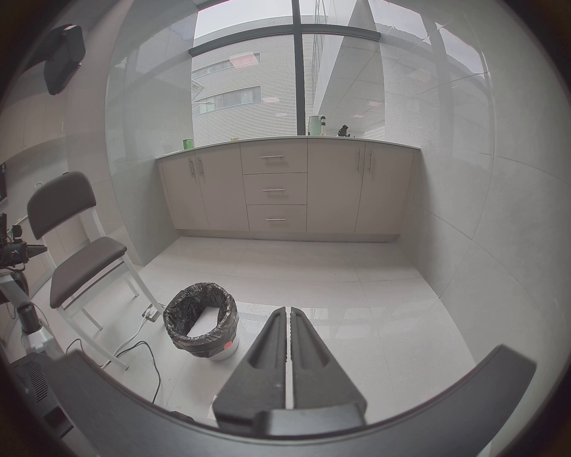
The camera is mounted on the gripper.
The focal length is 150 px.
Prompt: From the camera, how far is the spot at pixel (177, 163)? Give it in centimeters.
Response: 101.9 cm

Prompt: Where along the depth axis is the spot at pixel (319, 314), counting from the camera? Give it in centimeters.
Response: 66.6 cm

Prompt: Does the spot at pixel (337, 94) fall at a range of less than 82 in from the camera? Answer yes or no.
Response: Yes

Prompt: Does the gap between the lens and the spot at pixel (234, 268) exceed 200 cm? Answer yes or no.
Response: No

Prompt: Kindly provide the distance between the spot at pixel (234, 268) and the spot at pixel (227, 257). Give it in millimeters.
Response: 152 mm

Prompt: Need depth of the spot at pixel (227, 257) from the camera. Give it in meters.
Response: 1.096 m

